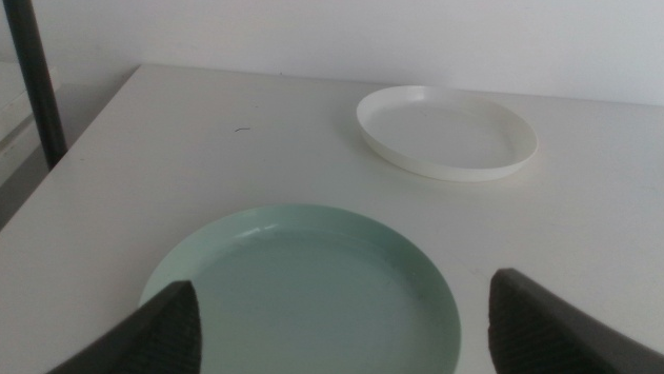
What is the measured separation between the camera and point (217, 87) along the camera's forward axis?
599 mm

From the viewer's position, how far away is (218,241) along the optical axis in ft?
1.157

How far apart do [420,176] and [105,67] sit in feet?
1.464

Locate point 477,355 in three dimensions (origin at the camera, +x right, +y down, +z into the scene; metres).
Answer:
(0.089, 0.104, 0.294)

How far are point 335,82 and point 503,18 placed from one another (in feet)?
0.743

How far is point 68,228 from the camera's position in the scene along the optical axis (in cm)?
36.4

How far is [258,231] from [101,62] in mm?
411

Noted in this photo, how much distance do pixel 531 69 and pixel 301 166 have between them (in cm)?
37.0

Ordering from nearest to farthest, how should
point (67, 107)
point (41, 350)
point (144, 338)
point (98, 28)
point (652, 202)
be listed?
point (144, 338)
point (41, 350)
point (652, 202)
point (98, 28)
point (67, 107)

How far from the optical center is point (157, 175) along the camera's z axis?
430 millimetres

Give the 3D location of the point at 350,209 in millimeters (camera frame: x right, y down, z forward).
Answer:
(16, 19, 413)

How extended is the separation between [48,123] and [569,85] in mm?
621

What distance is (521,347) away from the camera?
10.2 centimetres

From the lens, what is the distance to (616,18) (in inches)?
23.49

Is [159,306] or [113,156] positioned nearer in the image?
[159,306]

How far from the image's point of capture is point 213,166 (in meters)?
0.448

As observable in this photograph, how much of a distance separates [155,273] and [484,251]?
245 millimetres

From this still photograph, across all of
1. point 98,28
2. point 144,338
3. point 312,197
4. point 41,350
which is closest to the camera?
point 144,338

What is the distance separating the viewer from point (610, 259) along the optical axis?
0.379 meters

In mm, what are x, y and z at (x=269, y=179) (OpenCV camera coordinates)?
(-57, -7, 437)

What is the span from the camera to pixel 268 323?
301mm

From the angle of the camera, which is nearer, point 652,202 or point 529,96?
point 652,202

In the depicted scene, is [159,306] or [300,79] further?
[300,79]
